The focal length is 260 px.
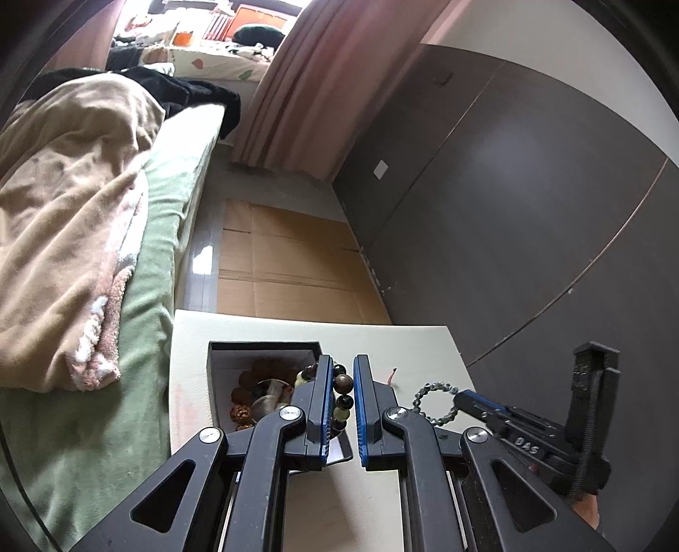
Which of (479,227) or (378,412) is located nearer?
(378,412)

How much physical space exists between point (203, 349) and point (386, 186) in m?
1.177

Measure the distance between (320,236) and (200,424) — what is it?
3.721 ft

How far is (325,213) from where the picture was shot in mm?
1411

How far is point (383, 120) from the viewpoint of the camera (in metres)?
1.231

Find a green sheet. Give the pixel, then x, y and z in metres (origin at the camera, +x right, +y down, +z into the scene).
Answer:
[157,238], at (-0.262, -0.081, 0.300)

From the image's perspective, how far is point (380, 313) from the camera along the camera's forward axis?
1.097m

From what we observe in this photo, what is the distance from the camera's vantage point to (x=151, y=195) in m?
0.330

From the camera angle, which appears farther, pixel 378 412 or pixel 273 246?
pixel 273 246

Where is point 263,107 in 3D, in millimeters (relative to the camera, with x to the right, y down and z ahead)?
(-399, -963, 1042)

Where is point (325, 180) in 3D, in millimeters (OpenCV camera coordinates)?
(-104, -746, 1580)

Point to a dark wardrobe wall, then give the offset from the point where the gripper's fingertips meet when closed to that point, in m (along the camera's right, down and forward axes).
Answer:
(531, 191), offset (0.573, -0.347, 0.459)

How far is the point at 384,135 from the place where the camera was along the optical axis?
1.218 meters

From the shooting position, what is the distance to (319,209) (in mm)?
1415

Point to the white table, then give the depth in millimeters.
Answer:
(416, 353), 384 millimeters

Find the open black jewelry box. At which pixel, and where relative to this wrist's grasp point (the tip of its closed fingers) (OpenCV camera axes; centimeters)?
(263,346), offset (-6.9, 1.1, 9.3)

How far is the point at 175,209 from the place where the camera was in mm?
354

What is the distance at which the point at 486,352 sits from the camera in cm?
70.6

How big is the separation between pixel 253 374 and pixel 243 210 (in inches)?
42.12

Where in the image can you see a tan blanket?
(72, 191)

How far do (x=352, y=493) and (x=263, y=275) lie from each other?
830mm

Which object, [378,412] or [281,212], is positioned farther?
[281,212]
